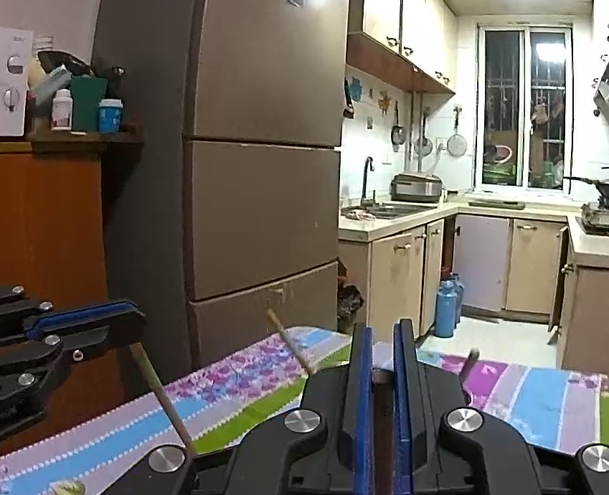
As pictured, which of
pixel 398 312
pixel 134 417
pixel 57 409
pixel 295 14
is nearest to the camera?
pixel 134 417

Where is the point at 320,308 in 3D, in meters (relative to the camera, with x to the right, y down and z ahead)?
(0.047, 0.183, 1.314)

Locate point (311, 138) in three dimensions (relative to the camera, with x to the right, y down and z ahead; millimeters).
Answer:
(16, -296, 1181)

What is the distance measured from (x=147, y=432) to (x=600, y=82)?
2785 millimetres

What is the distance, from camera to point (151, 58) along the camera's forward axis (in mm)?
970

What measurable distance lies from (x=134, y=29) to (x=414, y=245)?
1.643m

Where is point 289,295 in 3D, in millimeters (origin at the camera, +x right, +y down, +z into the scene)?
(-42, 130, 1189)

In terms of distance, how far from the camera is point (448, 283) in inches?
105.58

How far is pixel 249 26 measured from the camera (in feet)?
3.044

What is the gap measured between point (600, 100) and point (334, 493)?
3.271 meters

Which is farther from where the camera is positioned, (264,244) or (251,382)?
(264,244)

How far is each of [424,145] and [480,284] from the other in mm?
1216

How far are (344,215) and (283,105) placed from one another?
1132 mm

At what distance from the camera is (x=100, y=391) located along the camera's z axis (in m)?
1.021

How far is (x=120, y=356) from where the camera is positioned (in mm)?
1106

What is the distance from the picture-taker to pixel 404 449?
0.255ft

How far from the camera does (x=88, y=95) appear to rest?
888mm

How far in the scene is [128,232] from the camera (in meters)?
1.089

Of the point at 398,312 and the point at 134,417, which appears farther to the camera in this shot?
the point at 398,312

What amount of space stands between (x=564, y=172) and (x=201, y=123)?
3040mm

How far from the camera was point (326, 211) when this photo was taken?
1.293 metres

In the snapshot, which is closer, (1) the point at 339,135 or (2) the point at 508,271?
(1) the point at 339,135

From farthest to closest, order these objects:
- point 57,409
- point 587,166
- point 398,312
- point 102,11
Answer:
1. point 587,166
2. point 398,312
3. point 102,11
4. point 57,409
